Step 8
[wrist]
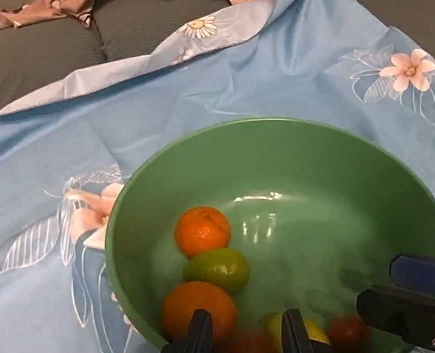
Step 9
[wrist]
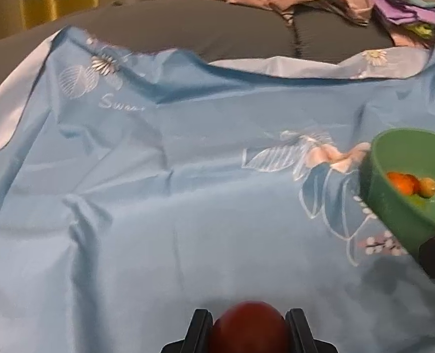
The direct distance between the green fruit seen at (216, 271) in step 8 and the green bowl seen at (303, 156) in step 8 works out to 12.2 cm.
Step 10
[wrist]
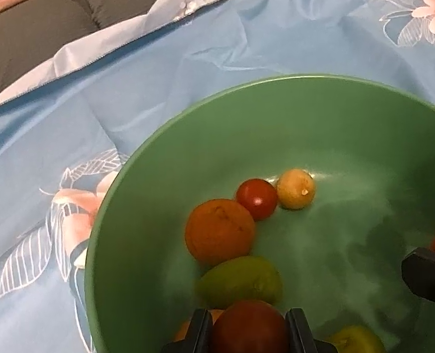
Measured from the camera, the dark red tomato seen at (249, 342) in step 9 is 8.9 cm away.
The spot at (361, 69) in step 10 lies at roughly 32.6 cm from the camera.
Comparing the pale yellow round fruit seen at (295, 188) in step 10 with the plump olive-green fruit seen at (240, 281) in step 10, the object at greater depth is the pale yellow round fruit.
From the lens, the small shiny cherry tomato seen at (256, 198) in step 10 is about 19.2 cm away.
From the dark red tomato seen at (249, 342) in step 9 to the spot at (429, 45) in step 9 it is 85.0 cm.
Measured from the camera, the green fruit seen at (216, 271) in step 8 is 19.1 cm away.
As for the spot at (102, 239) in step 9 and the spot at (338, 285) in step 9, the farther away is the spot at (102, 239) in step 9.
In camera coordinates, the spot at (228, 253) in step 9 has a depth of 27.4 cm.
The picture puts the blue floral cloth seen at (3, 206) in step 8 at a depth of 30.2 cm.
